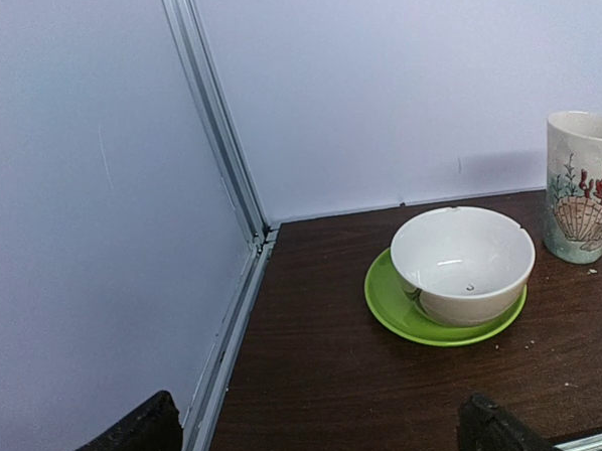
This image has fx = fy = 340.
- What distance is the spot at pixel (x=93, y=98) from the camera at? Tell me briefly.
- Maybe 9.5 inches.
- Compute the depth of the spot at pixel (x=501, y=181) in camera coordinates. Answer in a sentence.
- It's roughly 17.3 inches from the lens.
- Find the distance between the spot at pixel (x=64, y=168) and the camera. Tell me briefly.
- Roughly 8.2 inches from the viewpoint.
- Tell me the distance from the camera to the spot at pixel (x=74, y=5). Tell me briefly.
- Estimated at 8.3 inches.
- Which is nearest the camera out of the spot at pixel (x=243, y=113) and the spot at pixel (x=54, y=228)? Tell me briefly.
- Closer: the spot at pixel (x=54, y=228)
- How much distance separates the camera from the spot at pixel (x=396, y=388)? Tell me briefly.
- 9.0 inches from the camera.
- The spot at pixel (x=93, y=98) to the spot at pixel (x=74, y=5), how far? Answer in a sentence.
- My estimate is 3.6 inches.
- Give an estimate of the distance between the spot at pixel (x=396, y=388) and the spot at pixel (x=64, y=168). Tell me briefly.
- About 11.8 inches.
